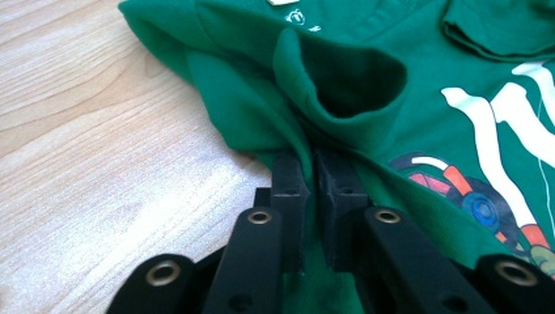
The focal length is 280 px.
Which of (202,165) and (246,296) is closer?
(246,296)

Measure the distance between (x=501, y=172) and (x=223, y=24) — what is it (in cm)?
12.5

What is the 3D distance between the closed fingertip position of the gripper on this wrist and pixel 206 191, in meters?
0.040

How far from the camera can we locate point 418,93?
114 millimetres

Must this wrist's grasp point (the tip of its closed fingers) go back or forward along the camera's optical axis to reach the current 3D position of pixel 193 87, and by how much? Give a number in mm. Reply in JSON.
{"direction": "forward", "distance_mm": 19}

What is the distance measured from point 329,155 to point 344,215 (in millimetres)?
25

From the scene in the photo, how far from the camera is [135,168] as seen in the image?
11.6cm

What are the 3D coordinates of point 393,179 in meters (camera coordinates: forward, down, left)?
(0.092, 0.008, -0.038)

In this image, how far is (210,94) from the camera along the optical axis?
102 mm

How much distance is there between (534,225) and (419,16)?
10.0 cm

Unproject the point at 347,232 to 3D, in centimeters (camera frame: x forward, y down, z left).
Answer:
(7.7, 2.1, -1.9)

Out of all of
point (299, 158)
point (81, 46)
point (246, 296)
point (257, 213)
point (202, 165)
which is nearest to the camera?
point (246, 296)

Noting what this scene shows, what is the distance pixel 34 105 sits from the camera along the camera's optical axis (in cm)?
12.5

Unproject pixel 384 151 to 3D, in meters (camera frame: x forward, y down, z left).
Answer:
(0.099, -0.002, -0.037)

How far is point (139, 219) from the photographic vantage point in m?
0.108

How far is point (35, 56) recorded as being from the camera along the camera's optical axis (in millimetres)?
135

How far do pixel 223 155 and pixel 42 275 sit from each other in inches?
3.00

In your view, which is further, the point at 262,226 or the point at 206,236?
the point at 206,236

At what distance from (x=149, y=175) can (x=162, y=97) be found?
0.124ft

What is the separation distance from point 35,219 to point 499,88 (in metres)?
0.203

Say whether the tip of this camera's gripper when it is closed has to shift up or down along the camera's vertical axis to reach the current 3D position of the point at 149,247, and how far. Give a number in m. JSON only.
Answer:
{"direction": "down", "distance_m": 0.027}

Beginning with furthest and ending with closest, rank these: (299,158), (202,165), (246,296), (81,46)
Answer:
1. (81,46)
2. (202,165)
3. (299,158)
4. (246,296)

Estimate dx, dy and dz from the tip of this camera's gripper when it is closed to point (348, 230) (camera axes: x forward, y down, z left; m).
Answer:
(-0.035, 0.014, -0.009)

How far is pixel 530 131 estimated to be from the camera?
0.409ft

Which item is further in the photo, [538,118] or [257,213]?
[538,118]

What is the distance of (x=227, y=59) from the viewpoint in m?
0.107

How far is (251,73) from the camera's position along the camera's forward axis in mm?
106
